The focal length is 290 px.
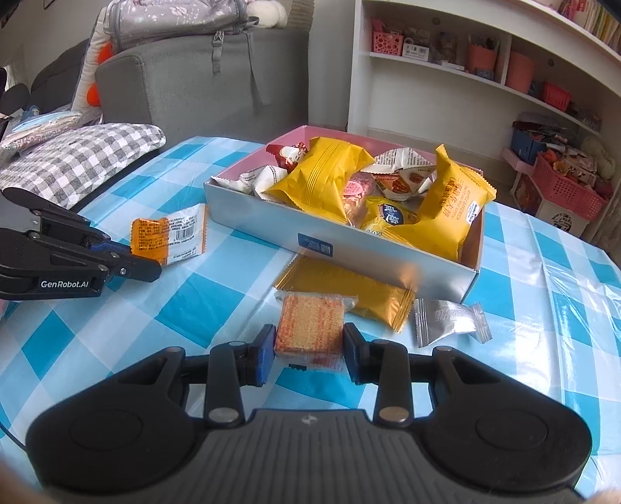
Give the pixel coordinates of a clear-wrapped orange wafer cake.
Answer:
[311, 329]

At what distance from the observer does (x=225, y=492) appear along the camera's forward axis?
0.113 ft

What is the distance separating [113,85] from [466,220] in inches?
24.91

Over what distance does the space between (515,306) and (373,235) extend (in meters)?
0.150

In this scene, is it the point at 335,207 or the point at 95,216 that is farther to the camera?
the point at 95,216

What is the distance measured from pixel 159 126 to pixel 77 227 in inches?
14.92

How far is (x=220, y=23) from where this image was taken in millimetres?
429

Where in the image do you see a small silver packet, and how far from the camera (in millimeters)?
[446,321], 180 millimeters

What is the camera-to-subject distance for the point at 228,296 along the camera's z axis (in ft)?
0.732

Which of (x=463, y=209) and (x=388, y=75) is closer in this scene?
(x=463, y=209)

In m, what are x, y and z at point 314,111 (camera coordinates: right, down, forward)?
(0.029, -0.660, 1.125)

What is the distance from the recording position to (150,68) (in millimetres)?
366

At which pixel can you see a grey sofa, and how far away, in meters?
(194, 78), 0.474 meters

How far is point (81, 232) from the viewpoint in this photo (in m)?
0.172

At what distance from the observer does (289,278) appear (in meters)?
0.233

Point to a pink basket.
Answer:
[562,186]

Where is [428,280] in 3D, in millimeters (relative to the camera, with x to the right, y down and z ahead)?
(88, 12, 199)

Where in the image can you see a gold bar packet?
(346, 292)

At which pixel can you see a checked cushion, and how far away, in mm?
(78, 159), 301 mm

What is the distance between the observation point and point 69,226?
161 mm

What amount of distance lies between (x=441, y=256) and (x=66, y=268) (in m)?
0.248

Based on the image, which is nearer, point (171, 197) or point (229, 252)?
point (229, 252)

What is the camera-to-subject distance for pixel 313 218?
217 millimetres
